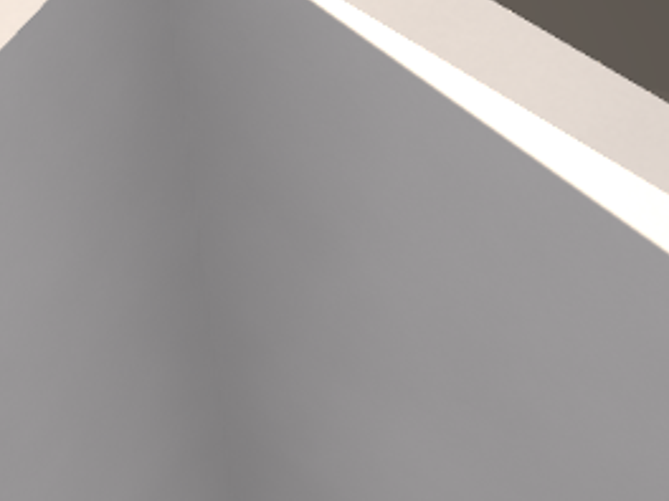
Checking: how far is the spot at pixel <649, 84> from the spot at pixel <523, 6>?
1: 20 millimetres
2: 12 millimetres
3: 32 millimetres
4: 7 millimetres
3
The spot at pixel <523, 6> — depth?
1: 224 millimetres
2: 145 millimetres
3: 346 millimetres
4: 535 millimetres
4
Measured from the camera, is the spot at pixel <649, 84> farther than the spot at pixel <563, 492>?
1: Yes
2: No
1
